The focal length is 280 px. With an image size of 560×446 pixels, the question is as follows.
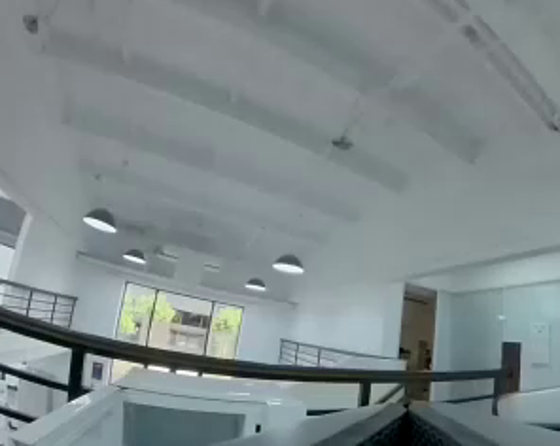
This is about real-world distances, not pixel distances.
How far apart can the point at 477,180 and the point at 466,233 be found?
0.754m

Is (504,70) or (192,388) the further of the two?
(504,70)

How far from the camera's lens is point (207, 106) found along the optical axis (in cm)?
403.1

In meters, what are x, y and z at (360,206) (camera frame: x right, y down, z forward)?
(1.557, -0.342, 5.624)

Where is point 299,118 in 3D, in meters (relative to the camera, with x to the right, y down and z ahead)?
(0.212, -1.437, 3.996)

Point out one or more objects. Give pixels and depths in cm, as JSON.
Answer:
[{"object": "microwave", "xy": [165, 426], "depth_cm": 78.4}]

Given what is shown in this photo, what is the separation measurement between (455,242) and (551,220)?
1.306 metres

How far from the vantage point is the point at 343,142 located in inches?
109.38

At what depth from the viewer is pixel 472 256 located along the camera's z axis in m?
2.832

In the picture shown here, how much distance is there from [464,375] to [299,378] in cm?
136.3

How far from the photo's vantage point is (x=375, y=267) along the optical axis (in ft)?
15.248

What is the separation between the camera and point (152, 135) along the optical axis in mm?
5085

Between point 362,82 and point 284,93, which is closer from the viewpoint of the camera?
point 362,82

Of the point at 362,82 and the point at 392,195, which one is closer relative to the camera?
the point at 362,82

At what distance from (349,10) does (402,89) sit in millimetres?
1021

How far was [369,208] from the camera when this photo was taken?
542.3 centimetres

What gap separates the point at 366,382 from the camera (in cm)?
151.2

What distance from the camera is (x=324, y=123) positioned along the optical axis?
395.6 centimetres
